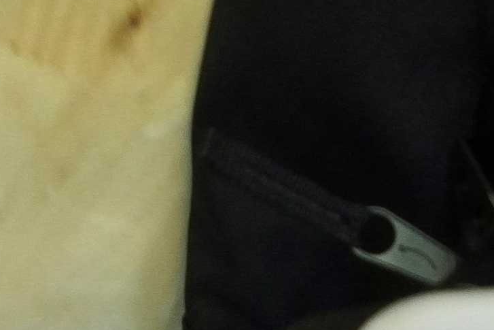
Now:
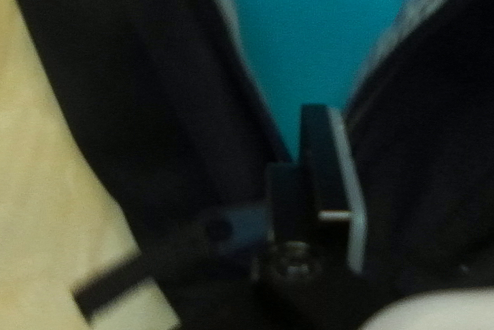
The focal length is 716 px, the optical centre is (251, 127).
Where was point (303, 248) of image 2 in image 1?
on the gripper
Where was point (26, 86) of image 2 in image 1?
[182, 106]
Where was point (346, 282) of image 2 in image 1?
on the gripper
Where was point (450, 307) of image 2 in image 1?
on the gripper
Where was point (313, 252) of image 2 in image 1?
on the gripper
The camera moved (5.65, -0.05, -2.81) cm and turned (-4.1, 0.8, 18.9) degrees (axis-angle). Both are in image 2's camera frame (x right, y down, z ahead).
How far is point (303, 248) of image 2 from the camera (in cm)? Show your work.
In image 1: it moves with the camera, so can't triangulate
Estimated depth ≈ 10.8 cm
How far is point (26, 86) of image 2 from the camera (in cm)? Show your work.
In image 1: (182, 106)
Lens distortion: small
Corrected for the turn = (182, 106) rotated by (4.1, -0.8, -18.9) degrees = (160, 81)
Shift in x = 160 − 26 = 134 px
Pixels from centre = 160 − 251 = -91 px
Depth = (focal length × move right − pixels from centre × move ahead) / shift = (716 × 5.65 − (-91) × (-2.81)) / 134 = (4045.4 − 255.71) / 134 = 3789.69 / 134 = 28.3 cm
